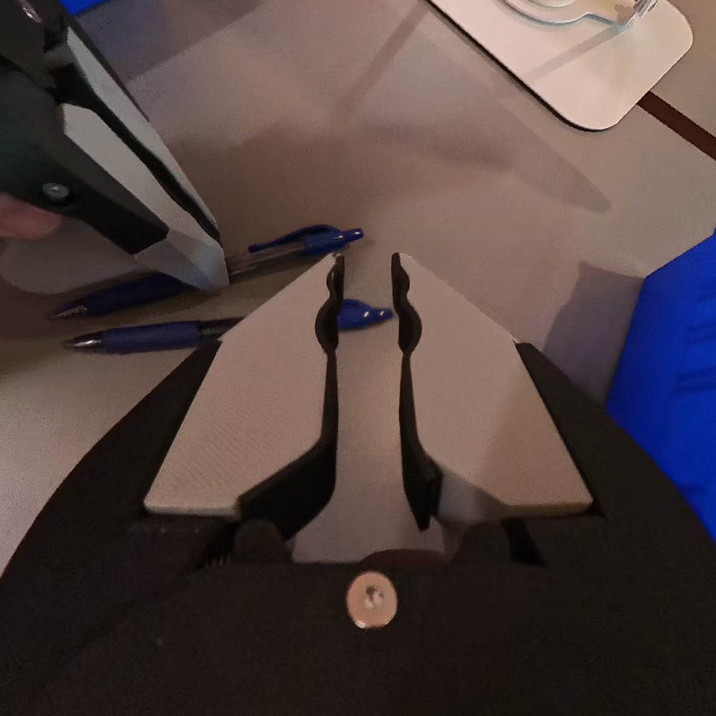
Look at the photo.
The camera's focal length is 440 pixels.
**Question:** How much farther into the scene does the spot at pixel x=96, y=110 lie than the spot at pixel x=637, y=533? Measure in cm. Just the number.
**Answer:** 6.7

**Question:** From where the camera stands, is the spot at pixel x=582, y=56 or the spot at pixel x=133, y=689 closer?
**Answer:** spot at pixel x=133, y=689

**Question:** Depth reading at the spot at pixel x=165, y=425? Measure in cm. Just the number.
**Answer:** 7.9

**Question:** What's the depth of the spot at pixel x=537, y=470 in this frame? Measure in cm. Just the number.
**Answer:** 7.1

